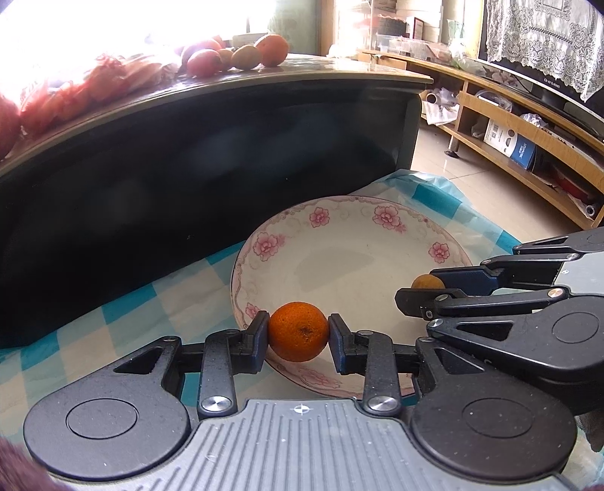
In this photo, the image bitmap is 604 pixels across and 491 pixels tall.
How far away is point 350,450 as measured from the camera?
4.7 centimetres

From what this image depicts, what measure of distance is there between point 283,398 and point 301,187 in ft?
0.627

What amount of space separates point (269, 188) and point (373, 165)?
0.436 feet

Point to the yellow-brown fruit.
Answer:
(427, 281)

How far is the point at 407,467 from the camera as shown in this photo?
0.131 feet

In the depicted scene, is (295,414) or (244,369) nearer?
(295,414)

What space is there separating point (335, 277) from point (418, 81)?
8.63 inches

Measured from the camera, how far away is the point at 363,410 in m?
0.061

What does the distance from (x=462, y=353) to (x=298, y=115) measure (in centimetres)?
21.4

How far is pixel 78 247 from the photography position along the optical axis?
18.1 cm

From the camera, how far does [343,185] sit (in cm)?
30.1

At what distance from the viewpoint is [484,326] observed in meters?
0.090

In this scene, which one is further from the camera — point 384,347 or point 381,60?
point 381,60

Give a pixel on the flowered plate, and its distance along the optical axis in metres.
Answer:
[351, 241], 0.249 metres

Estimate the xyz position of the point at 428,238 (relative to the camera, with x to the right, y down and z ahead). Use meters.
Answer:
(0.111, -0.014, 0.227)

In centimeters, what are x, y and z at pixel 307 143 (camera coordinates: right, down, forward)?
(0.6, -10.2, 24.4)

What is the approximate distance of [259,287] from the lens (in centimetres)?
20.5

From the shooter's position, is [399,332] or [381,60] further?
[381,60]

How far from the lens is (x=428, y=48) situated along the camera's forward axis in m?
0.986
